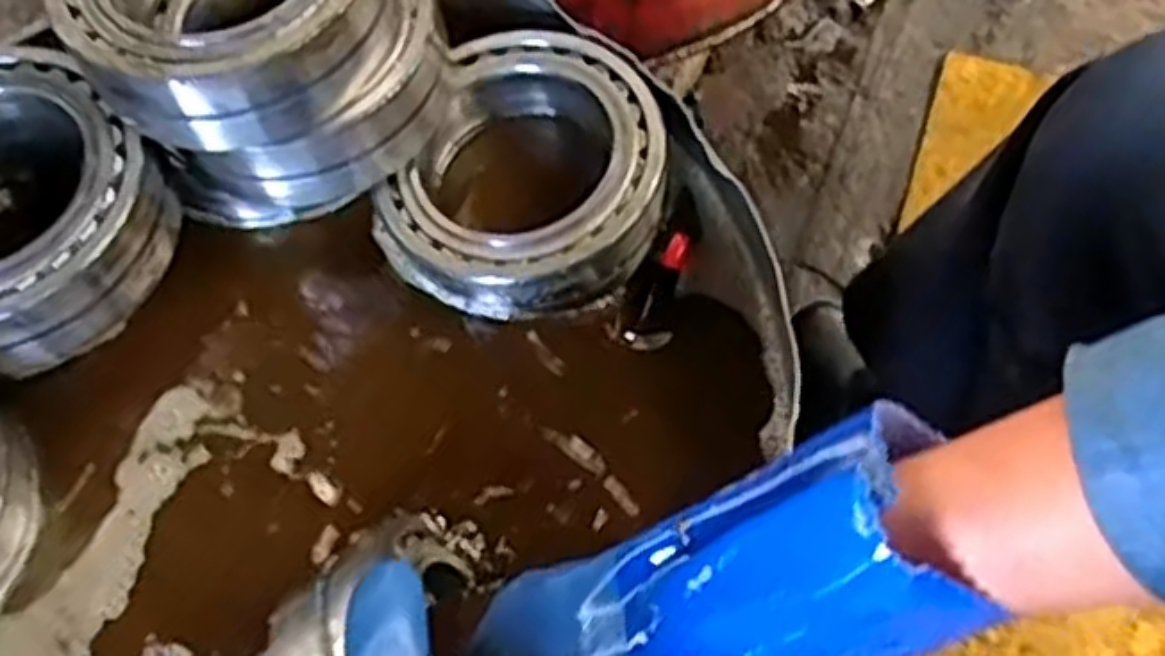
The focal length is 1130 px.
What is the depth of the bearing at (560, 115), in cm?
63.2
